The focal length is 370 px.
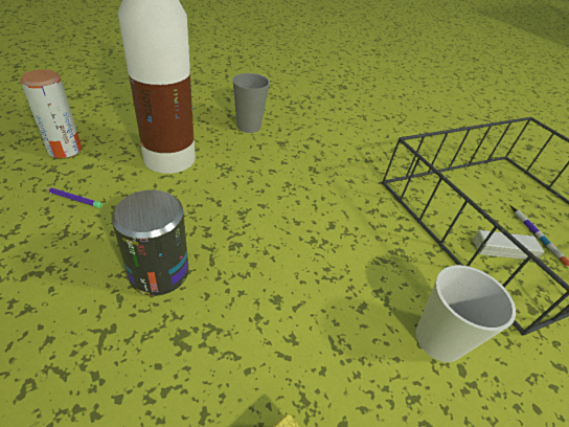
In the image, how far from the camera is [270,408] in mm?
363

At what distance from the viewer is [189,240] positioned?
0.505m

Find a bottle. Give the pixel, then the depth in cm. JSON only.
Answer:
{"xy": [158, 67], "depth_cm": 48.3}

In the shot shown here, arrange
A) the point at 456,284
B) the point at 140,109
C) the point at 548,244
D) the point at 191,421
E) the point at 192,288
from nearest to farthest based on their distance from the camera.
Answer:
1. the point at 191,421
2. the point at 456,284
3. the point at 192,288
4. the point at 140,109
5. the point at 548,244

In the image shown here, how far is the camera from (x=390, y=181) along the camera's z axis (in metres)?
0.651

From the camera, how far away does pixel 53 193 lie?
0.532m

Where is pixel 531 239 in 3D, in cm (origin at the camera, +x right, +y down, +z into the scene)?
(36.3, 3.7, 55.7)

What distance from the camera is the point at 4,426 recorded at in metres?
0.322

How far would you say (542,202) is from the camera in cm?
66.5

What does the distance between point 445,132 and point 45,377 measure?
640 millimetres

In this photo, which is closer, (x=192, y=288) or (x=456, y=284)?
(x=456, y=284)

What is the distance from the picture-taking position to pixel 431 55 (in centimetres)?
116.8

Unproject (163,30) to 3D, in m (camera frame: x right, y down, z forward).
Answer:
(-0.154, -0.232, 0.455)

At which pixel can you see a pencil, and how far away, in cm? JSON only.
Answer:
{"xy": [74, 197], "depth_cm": 52.7}

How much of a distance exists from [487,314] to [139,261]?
37.8 cm

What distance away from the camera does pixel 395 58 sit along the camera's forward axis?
1.121 m

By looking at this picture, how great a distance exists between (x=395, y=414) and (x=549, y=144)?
736mm

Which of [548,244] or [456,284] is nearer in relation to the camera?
[456,284]

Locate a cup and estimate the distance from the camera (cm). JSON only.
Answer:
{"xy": [250, 100], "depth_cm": 66.8}

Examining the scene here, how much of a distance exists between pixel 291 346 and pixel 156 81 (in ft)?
1.272
